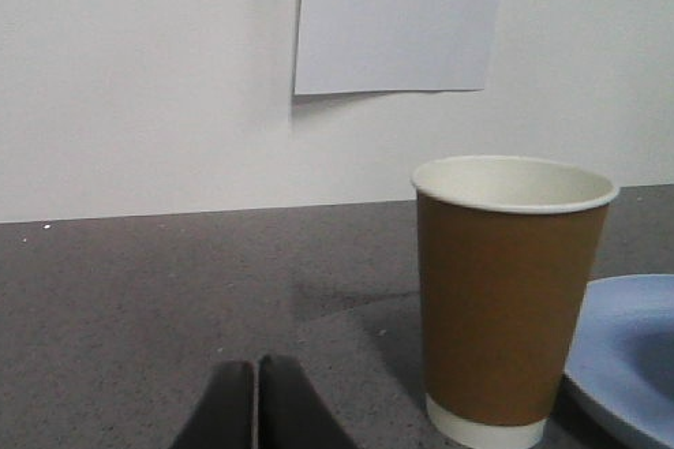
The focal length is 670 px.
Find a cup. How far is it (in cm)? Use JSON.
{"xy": [508, 305], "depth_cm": 28.9}
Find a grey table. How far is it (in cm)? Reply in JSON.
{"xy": [36, 345], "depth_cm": 40.4}
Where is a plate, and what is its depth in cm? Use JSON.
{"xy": [635, 371], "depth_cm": 36.5}
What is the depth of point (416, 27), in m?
0.638
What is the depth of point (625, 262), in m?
0.541
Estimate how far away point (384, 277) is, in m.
0.507
